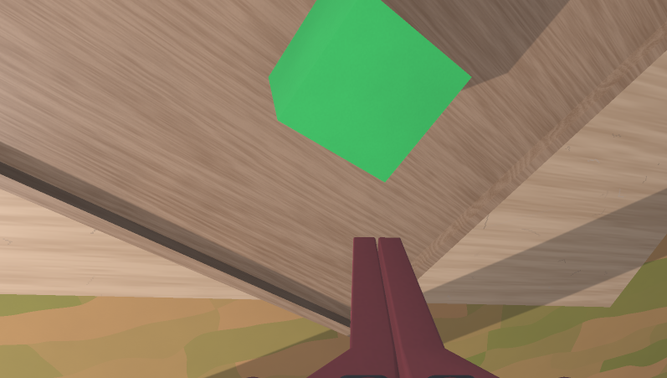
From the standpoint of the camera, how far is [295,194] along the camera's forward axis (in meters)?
0.224

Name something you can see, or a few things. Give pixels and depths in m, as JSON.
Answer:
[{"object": "tray", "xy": [249, 190], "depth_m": 0.218}, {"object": "block", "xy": [362, 81], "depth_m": 0.145}]

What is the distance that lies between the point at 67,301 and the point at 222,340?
0.095 metres

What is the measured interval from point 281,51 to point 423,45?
6.9 centimetres

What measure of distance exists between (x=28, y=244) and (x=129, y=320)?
2.86 inches

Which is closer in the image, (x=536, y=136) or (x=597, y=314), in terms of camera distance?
(x=536, y=136)

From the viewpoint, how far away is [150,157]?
198mm

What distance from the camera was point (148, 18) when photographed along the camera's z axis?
167mm

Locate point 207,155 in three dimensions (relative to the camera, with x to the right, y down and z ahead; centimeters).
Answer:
(-6.2, -1.6, 20.3)

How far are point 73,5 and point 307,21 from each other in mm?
90

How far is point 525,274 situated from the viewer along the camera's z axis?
0.302 m

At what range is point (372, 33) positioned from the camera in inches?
5.39

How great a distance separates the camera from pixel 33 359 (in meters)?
0.253

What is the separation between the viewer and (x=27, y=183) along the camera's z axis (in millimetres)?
186

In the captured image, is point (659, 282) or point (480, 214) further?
point (659, 282)

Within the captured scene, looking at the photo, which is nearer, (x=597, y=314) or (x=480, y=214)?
(x=480, y=214)

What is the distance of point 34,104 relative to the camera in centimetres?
17.6

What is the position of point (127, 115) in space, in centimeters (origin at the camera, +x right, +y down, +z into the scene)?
(-9.2, -3.3, 18.5)
